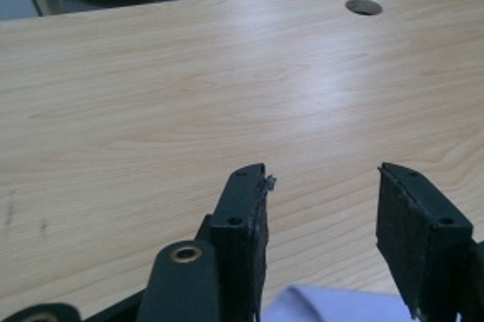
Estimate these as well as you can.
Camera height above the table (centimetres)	20.7
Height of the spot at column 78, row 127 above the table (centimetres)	0.0
